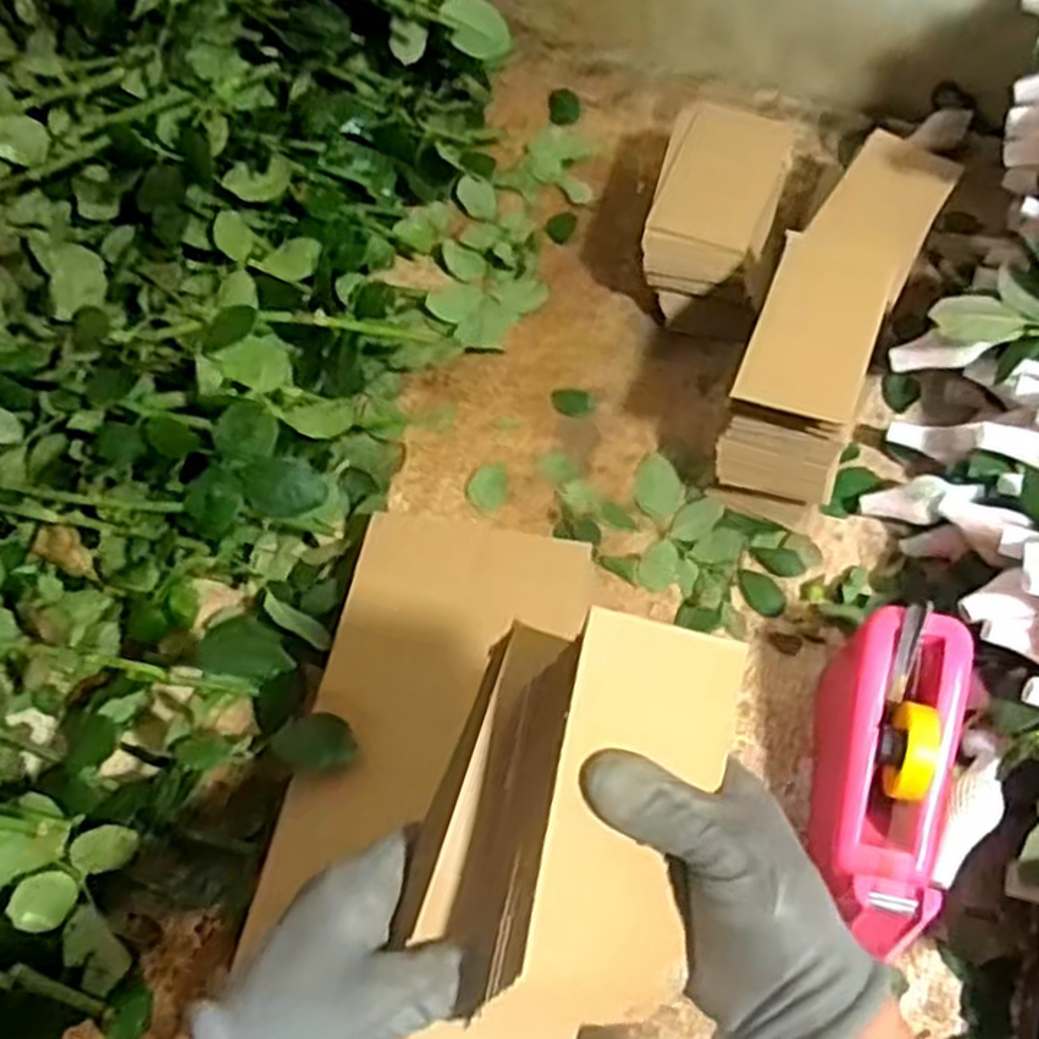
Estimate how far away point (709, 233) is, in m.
0.746
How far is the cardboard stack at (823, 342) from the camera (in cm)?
70.1
